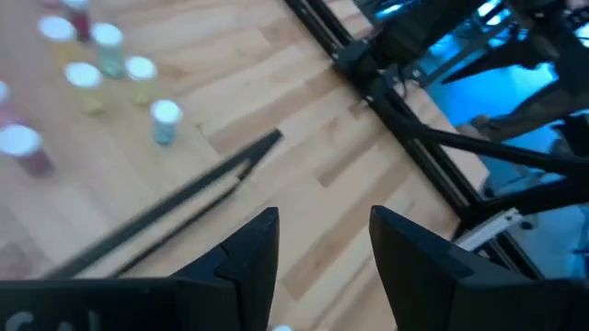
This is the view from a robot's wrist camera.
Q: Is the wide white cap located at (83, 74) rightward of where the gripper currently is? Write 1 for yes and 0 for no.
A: 0
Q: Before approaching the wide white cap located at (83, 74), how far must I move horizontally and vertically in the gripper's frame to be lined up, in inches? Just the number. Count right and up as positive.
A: [-8.6, 1.7]
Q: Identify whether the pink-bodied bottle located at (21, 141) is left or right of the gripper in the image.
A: left
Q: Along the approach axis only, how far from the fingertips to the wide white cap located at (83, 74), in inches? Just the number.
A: 7.9
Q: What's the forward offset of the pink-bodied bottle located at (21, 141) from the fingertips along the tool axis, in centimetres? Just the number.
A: 14.0
